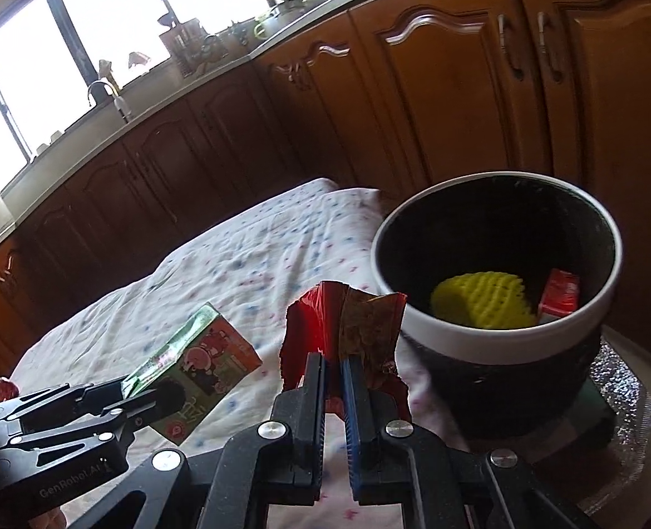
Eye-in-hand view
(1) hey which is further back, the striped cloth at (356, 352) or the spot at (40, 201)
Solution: This photo doesn't show any striped cloth.
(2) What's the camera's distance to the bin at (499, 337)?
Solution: Around 17cm.
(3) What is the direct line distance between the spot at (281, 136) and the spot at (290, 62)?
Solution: 53cm or so.
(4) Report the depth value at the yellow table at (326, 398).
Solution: I can't find the yellow table in this picture.
